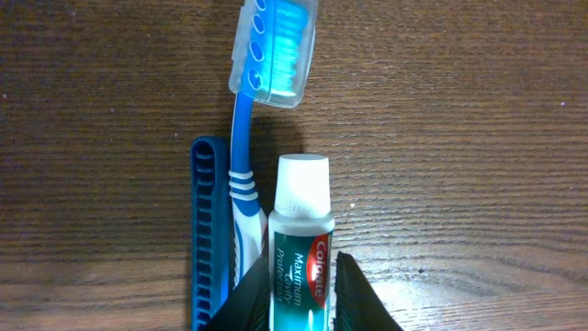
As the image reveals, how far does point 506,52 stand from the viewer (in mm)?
117

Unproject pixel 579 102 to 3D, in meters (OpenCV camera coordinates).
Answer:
(0.120, -0.026, 0.124)

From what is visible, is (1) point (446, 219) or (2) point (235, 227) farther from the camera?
(1) point (446, 219)

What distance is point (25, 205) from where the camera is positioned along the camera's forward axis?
9.9 cm

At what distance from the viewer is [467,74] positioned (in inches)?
4.54

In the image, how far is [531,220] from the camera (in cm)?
12.7

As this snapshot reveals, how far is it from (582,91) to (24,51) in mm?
208

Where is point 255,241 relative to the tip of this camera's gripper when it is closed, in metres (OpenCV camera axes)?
(-0.012, -0.009, 0.004)

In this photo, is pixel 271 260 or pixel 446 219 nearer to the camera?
pixel 271 260

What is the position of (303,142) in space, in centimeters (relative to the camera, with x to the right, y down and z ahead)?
(0.5, -0.8, 11.0)

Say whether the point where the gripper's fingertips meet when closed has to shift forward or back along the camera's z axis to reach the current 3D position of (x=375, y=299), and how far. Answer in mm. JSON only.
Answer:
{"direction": "back", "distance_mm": 28}

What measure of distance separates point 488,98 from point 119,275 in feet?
0.51

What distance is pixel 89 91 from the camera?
9.8 centimetres

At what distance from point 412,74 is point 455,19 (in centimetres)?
2.7

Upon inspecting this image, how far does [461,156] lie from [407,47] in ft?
0.16

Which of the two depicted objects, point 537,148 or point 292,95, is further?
point 537,148

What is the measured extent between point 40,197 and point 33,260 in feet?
0.07

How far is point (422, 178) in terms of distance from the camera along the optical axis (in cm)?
11.8

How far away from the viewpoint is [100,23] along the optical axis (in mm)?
96

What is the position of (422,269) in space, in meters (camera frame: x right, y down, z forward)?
(0.054, 0.043, 0.123)

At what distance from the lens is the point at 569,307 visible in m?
0.14

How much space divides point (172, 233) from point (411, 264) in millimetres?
94

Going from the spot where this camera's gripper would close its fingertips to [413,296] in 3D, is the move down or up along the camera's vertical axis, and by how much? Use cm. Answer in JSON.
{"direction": "down", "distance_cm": 2.0}

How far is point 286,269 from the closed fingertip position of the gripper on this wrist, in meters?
0.009

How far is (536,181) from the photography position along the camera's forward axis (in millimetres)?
125
